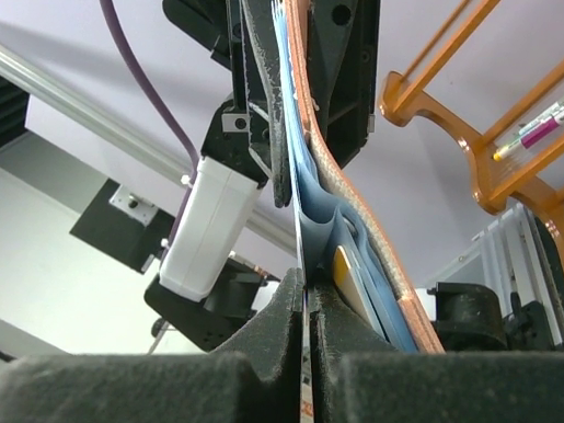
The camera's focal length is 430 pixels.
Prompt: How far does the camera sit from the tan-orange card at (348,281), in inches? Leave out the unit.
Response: 4.4

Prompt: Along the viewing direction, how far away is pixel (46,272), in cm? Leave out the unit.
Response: 271.6

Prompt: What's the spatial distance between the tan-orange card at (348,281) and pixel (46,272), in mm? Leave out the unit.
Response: 3011

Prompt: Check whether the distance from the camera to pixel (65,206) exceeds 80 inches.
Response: Yes.

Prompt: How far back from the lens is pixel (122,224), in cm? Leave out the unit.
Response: 120.9

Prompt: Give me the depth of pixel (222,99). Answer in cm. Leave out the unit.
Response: 66.9

